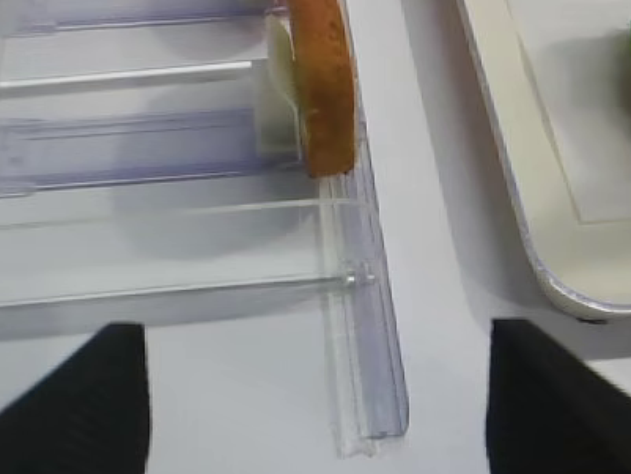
### Work out how far the spot at pixel <476, 93> is from the camera's viewpoint. Use inches.
roughly 15.1 in

### I'd like the distance from the camera to the orange-brown disc at <315, 54>. Use inches.
roughly 10.8 in

### Work out how far the spot at pixel <476, 93> is from the orange-brown disc at <315, 54>. Use inches.
roughly 5.4 in

### Less than 20 in from the camera: is that where the spot at pixel <298, 125> is?
yes

### Find the depth of the spot at pixel <213, 246>. Use inches.
roughly 13.7 in

